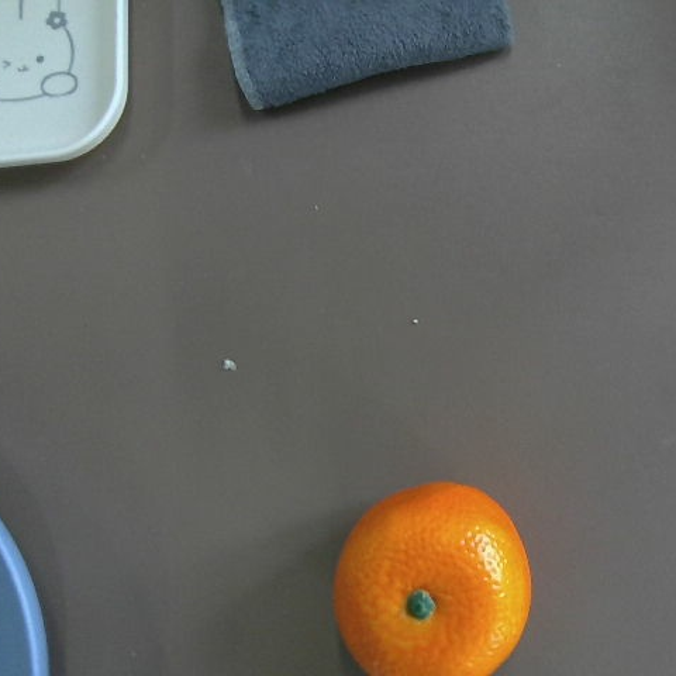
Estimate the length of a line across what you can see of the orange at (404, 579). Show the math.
Real size ≈ 6.8 cm
Edges: (335, 579), (530, 579)
Size in the image = 530 − 335 = 195 px
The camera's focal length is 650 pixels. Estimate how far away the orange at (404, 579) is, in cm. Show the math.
Distance from the camera = focal length × real size ÷ size in the image = 650 × 6.8 ÷ 195 = 22.7 cm
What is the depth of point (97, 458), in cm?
28.8
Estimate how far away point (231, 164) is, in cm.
29.8
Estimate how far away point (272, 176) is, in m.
0.295
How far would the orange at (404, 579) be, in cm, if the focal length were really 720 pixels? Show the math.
Distance from the camera = focal length × real size ÷ size in the image = 720 × 6.8 ÷ 195 = 25.1 cm
